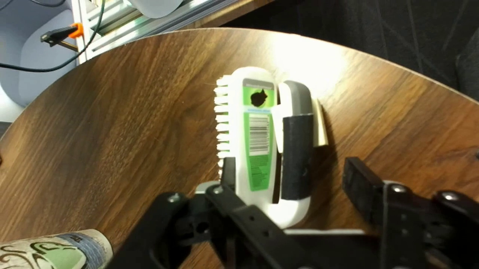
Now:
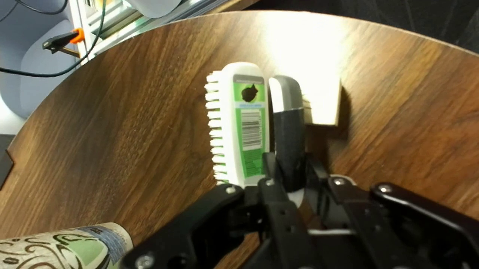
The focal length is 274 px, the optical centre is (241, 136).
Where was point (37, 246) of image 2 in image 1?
[12, 255]
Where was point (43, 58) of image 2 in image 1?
[42, 49]
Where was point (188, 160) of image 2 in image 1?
[172, 173]
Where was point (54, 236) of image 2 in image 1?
[32, 244]
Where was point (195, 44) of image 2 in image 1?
[186, 57]
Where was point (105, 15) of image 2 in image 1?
[104, 12]
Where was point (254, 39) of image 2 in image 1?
[244, 57]
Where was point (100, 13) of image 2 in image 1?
[99, 9]
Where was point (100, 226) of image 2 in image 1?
[80, 233]
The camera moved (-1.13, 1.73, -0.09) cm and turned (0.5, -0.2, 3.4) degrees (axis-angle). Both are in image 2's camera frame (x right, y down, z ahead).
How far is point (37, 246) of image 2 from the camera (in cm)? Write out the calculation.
Same point in image 1: (12, 255)
Lens distortion: small
Corrected for the turn = (12, 255) rotated by (-0.5, 0.2, -3.4) degrees = (20, 271)
Disparity in y = 271 - 246 = 25 px
Pixels from centre = 271 - 136 = 135 px
Depth = (focal length * move down - pixels from centre * move ahead) / disparity = (274 * 1.73 - 135 * (-0.09)) / 25 = (474.02 - (-12.15)) / 25 = 486.17 / 25 = 19.4 cm
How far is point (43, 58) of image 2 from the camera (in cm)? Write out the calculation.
Same point in image 1: (42, 49)
Lens distortion: small
Corrected for the turn = (42, 49) rotated by (-0.5, 0.2, -3.4) degrees = (39, 64)
Disparity in y = 64 - 58 = 6 px, too small to triangulate
Estimated depth ~ 143.3 cm
